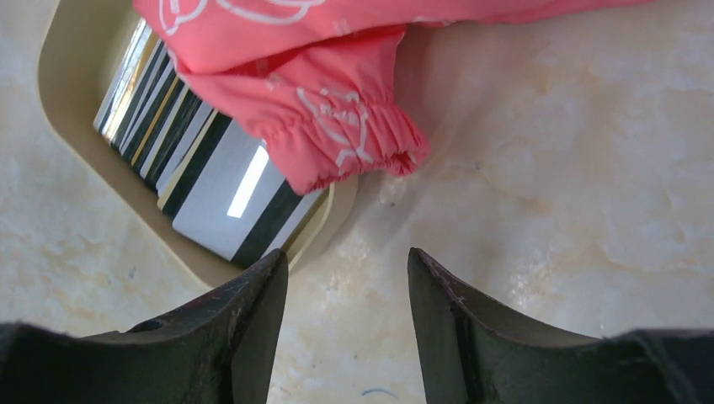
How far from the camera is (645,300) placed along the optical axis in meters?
0.159

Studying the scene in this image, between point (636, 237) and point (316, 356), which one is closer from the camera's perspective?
point (636, 237)

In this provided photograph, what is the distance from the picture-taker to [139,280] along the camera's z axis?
0.255 meters

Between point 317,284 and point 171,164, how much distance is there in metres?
0.104

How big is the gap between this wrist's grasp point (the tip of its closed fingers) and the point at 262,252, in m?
0.065

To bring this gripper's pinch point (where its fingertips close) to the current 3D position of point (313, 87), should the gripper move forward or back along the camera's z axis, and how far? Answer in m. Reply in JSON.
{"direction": "back", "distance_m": 0.018}

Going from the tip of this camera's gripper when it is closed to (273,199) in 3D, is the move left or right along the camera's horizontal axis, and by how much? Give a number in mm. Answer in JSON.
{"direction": "left", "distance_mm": 39}

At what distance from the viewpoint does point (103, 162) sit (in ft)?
0.668

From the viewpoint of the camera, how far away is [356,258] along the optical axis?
0.657ft

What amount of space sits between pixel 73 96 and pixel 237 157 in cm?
12.0

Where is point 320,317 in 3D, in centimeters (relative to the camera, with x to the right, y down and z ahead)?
(-2.2, 6.6, 21.2)

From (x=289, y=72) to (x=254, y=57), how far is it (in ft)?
0.042

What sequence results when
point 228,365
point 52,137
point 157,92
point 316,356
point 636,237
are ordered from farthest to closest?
1. point 52,137
2. point 316,356
3. point 157,92
4. point 636,237
5. point 228,365

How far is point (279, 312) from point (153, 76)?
150 millimetres

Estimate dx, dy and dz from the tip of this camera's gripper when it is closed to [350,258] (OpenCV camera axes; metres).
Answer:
(0.000, 0.009, 0.053)

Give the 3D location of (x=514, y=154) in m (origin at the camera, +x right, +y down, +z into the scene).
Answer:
(0.073, -0.023, 0.169)

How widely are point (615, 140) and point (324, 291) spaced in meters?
0.161

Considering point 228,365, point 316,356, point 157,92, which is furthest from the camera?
point 316,356

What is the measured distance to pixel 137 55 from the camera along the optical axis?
19.7 cm

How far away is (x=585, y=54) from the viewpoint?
0.509 ft

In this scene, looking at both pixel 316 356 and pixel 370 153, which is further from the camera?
pixel 316 356

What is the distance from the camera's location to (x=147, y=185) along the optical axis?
20.5cm

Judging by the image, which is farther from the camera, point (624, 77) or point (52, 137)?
point (52, 137)

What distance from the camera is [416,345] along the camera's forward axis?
0.642ft

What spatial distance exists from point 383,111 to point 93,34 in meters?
0.187

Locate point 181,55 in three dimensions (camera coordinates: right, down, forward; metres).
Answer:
(-0.063, -0.054, 0.130)

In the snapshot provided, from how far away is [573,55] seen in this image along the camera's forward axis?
0.514ft
